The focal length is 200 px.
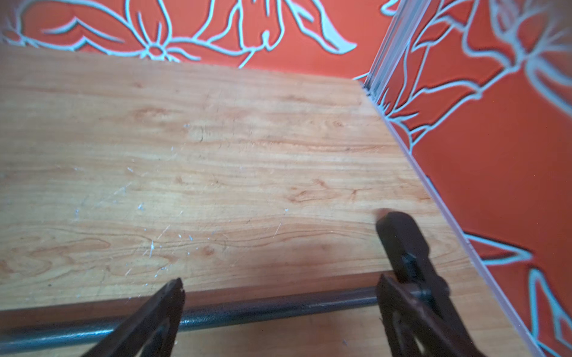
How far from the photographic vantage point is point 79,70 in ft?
1.01

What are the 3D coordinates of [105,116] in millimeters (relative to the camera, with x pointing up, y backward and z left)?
(76, -256, 236)

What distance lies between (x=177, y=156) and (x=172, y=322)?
187 millimetres

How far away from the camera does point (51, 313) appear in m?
0.14

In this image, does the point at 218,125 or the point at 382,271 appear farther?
the point at 218,125

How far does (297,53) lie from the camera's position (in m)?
0.43

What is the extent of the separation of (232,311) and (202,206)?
96 millimetres

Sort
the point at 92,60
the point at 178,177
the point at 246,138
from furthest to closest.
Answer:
the point at 92,60
the point at 246,138
the point at 178,177

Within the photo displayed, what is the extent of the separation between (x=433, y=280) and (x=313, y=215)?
11.0cm

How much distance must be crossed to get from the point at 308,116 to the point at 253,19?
22.7 cm

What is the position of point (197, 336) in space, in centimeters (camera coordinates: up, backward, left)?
(-10.1, -13.9, 6.1)

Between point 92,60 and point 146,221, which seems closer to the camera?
point 146,221

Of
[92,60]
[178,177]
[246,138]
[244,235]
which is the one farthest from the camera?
[92,60]

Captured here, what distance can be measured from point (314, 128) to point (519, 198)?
0.24 m

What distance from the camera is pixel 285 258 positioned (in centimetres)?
18.2

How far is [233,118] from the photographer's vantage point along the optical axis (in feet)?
0.96

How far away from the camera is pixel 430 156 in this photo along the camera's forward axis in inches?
13.17

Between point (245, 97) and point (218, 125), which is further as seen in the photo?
point (245, 97)

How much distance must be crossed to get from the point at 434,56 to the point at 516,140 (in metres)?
0.18

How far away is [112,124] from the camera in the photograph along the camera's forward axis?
0.817ft

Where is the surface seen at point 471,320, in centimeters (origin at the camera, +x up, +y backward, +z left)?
(-11.7, -18.5, -16.3)

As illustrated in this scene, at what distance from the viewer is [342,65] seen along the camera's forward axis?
0.47 m

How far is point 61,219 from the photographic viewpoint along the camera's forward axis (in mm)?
172
